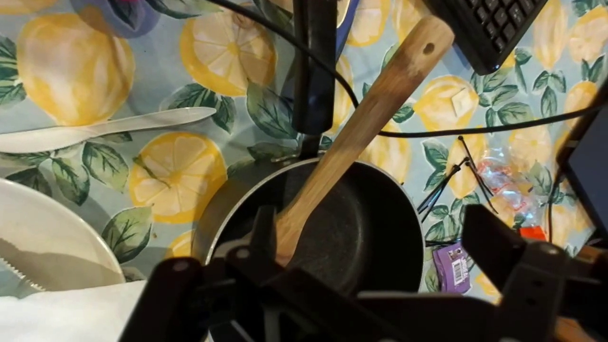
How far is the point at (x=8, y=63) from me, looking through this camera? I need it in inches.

9.0in

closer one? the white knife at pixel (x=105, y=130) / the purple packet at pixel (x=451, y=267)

The white knife

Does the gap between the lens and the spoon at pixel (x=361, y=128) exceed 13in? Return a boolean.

False

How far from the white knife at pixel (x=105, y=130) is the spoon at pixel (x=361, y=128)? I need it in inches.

7.4in

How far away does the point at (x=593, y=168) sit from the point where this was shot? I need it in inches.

19.7in

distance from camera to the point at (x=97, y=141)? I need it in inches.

10.2in

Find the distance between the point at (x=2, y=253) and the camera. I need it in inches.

9.4in

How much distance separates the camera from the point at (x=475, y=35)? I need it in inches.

13.6in

